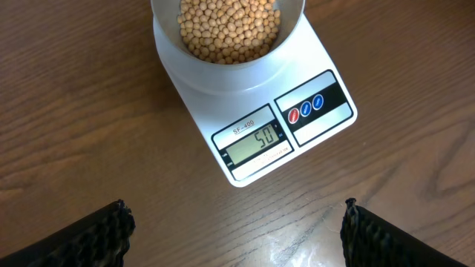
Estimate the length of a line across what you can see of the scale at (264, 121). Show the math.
Real size ≈ 15.2 cm
Edges: (187, 109), (317, 37)
Size in pixels = √((317 − 187)² + (109 − 37)²) = 149 px
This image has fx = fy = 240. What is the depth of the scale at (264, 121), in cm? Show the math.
Depth = focal length × real size / size in pixels = 240 × 15.2 / 149 = 24.5 cm
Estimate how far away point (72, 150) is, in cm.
25.8
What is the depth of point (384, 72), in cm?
26.9
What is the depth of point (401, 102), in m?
0.267
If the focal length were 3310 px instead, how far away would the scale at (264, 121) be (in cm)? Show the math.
Depth = focal length × real size / size in pixels = 3310 × 15.2 / 149 = 337.7 cm
